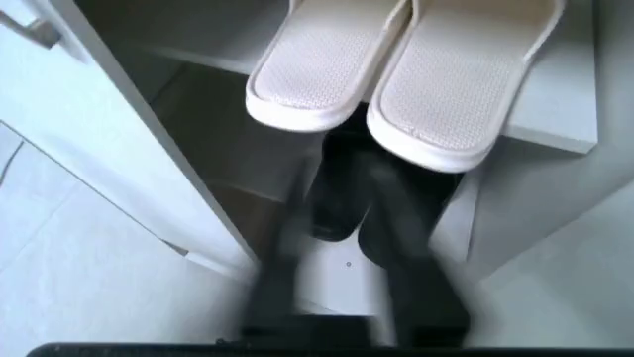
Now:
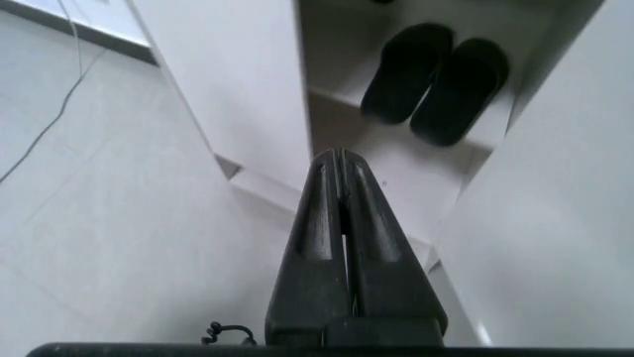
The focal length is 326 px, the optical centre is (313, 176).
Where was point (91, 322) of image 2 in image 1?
out of view
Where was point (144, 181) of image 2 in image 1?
[94, 258]
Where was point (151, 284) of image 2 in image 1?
out of view
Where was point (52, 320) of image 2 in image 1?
out of view
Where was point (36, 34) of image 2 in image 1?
out of view
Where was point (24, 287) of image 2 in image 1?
out of view
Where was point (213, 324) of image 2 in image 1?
out of view
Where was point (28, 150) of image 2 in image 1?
out of view
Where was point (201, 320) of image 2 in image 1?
out of view
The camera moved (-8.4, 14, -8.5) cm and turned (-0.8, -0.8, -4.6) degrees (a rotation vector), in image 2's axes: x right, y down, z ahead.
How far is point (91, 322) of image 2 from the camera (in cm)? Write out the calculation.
Same point in image 1: out of view, so can't triangulate
Estimated depth ≈ 77.2 cm
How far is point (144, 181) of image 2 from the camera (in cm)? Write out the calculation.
Same point in image 1: (94, 258)
Lens distortion: small
With the camera's turn undone = (94, 258) rotated by (0.8, 0.8, 4.6) degrees = (96, 235)
Parallax in y = 235 − 181 = 54 px
Pixels from centre = 235 − 176 = 59 px
Depth = (focal length × move down − pixels from centre × move ahead) / parallax = (326 × 14 − 59 × (-8.5)) / 54 = (4564 − (-501.5)) / 54 = 5065.5 / 54 = 93.8 cm
